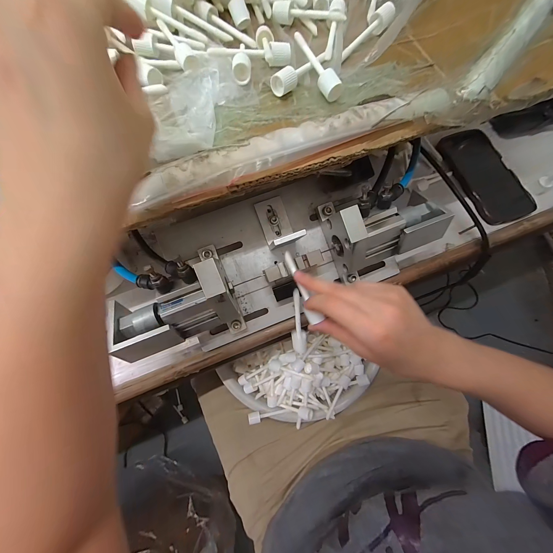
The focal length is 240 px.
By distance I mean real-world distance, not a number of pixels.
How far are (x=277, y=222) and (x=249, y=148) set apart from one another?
0.350 feet

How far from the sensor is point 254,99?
23.4cm

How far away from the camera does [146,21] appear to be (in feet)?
0.816

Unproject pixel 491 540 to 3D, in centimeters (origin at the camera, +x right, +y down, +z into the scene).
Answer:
(15.5, 19.1, 17.1)

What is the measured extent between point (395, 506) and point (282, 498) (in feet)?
0.733

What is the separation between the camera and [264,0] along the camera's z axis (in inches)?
10.49

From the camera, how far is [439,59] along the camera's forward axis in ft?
0.815

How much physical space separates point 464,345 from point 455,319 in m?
1.211

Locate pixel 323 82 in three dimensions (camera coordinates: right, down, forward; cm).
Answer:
(4.6, -18.9, 23.0)

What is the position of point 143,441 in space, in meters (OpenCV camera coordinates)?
(-0.497, 0.613, 0.880)

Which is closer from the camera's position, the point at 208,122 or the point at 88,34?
the point at 88,34

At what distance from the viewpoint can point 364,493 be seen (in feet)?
0.935

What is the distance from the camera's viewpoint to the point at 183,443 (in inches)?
35.58

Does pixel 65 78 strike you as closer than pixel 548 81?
Yes

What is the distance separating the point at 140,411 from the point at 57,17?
107.8 centimetres

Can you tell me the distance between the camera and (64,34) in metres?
0.090

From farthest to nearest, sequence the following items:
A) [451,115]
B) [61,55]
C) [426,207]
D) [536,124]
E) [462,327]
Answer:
1. [462,327]
2. [536,124]
3. [426,207]
4. [451,115]
5. [61,55]

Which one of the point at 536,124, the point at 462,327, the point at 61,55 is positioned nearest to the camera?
the point at 61,55

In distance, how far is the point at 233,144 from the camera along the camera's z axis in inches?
8.04

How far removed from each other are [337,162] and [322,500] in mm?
400

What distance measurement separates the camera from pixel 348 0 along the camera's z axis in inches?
11.03

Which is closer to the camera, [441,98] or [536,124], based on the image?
[441,98]

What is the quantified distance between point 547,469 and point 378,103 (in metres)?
0.353
